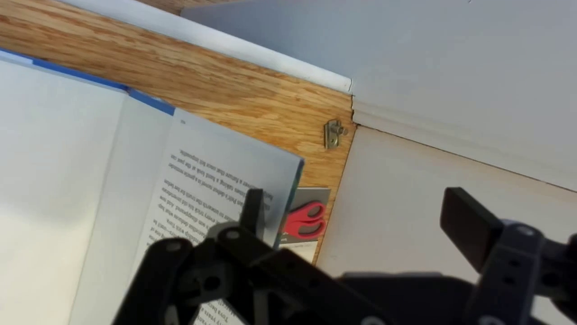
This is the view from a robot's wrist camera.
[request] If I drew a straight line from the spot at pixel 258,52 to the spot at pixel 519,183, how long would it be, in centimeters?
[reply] Looks like 26.1 centimeters.
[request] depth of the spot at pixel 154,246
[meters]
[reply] About 0.107 meters.
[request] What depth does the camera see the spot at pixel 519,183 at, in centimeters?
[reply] Maybe 28.6 centimeters.
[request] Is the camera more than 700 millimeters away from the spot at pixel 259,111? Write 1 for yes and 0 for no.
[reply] 0
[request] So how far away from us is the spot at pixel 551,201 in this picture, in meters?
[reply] 0.269 meters or so.
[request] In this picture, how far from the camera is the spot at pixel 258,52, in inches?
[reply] The spot at pixel 258,52 sits about 12.4 inches away.
